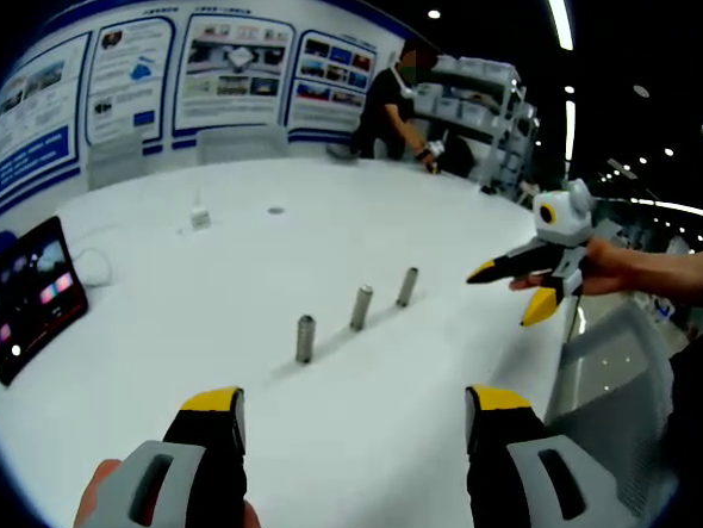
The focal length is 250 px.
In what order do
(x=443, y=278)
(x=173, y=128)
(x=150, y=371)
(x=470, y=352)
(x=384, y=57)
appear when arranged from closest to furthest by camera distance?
(x=150, y=371) → (x=470, y=352) → (x=443, y=278) → (x=173, y=128) → (x=384, y=57)

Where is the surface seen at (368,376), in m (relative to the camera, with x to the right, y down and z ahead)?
(0.017, 0.110, 0.232)

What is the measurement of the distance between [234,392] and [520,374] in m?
0.325

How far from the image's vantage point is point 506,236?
2.345 feet

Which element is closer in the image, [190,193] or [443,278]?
[443,278]

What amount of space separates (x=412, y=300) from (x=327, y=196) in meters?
0.421

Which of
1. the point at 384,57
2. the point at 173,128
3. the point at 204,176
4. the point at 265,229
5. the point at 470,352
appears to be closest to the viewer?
the point at 470,352

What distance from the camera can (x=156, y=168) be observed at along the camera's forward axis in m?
1.434

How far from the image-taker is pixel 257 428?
0.164 m

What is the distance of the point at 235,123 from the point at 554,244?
2207mm

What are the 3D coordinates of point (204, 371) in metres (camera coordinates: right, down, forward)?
(-0.140, 0.101, 0.195)

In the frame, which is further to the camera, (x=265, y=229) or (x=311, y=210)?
(x=311, y=210)

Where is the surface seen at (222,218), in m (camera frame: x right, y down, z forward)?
(-0.260, -0.093, 0.458)

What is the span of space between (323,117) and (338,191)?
1950 mm

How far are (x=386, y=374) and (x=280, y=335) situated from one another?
118 mm

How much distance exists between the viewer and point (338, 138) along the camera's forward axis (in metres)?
2.467

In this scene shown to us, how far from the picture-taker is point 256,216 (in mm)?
489

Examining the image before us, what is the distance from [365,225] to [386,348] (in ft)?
1.058

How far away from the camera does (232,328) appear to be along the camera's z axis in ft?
0.813

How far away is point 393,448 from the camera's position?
0.168 m

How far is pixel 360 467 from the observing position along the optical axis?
0.151 m

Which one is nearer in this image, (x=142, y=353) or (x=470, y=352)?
(x=142, y=353)

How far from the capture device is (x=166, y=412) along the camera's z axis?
146mm
